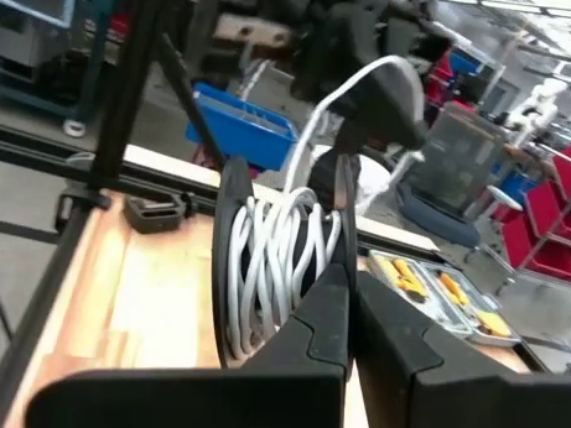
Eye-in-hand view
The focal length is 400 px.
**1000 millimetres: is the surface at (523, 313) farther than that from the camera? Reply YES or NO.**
YES

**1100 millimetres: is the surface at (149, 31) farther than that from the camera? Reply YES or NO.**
NO

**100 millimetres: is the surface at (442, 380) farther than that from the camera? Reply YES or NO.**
NO

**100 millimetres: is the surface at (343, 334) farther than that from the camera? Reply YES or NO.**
NO

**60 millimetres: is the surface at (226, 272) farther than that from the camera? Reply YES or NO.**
YES

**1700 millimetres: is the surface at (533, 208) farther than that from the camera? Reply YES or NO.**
YES

